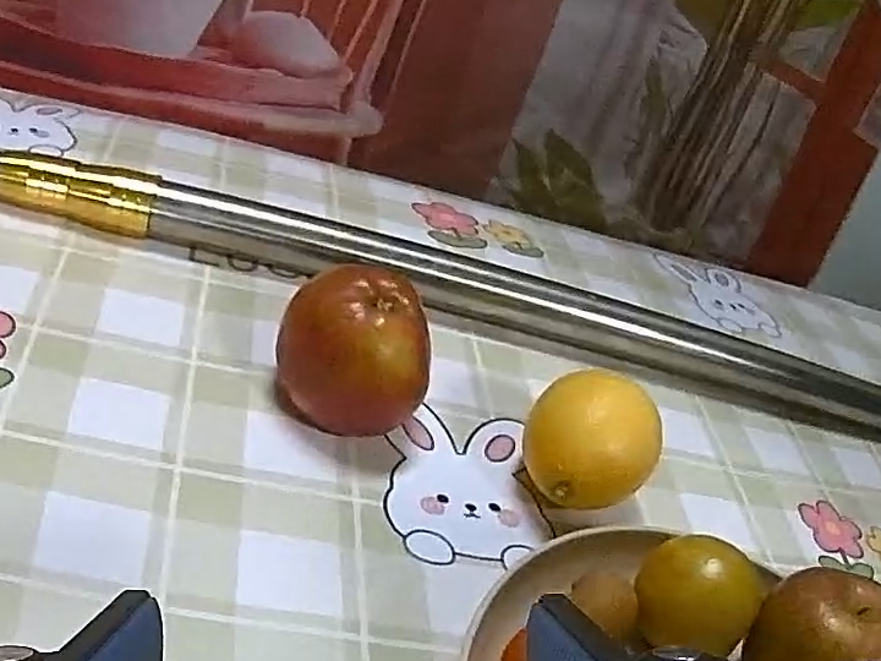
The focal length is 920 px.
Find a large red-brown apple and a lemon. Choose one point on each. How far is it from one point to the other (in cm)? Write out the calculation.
Large red-brown apple: at (353, 344), depth ≈ 33.2 cm
Lemon: at (590, 426), depth ≈ 33.8 cm
Difference in the image plane ≈ 9.5 cm
Depth difference = 33.8 − 33.2 = 0.6 cm
Straight-line distance = √(difference in the image plane² + depth difference²) = √(9.5² + 0.6²) = 9.5 cm
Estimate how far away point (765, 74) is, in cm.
72.9
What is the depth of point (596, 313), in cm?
45.1
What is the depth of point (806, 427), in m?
0.478
